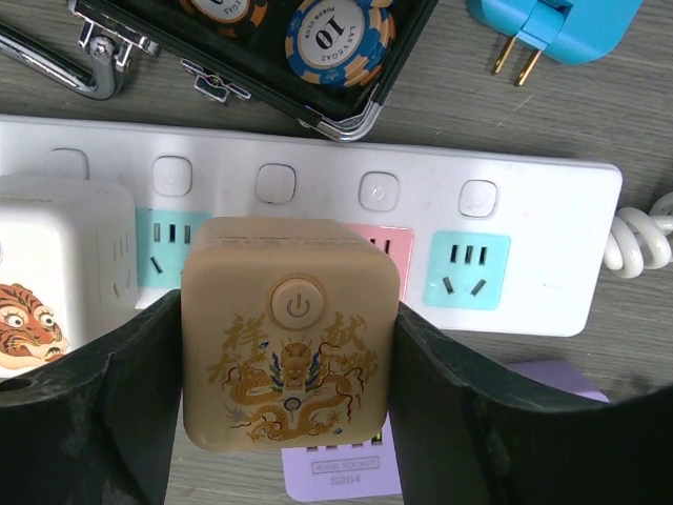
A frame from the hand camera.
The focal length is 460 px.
If I'm looking through this camera, how far away is pixel [158, 164], in mm? Format: JSON
=> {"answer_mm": 176}
Measure how much further back pixel [172, 470] is relative to pixel [240, 32]. I need it in mm. Format: JSON
=> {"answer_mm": 80}
Checking: how far is pixel [572, 390] from my camera right now, in mm? Format: JSON
=> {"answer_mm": 229}
how far is it pixel [572, 390] to pixel [7, 194]
I need it in mm. Format: JSON
=> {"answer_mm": 251}
How far is pixel [641, 358] from pixel [158, 164], in mm? Format: JSON
=> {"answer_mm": 267}
Looking at this photo, what's the depth of pixel [641, 358], in mm? Format: JSON
=> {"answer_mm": 260}
What is the distance between the camera and pixel [585, 149], in mm? Format: JSON
=> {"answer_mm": 225}
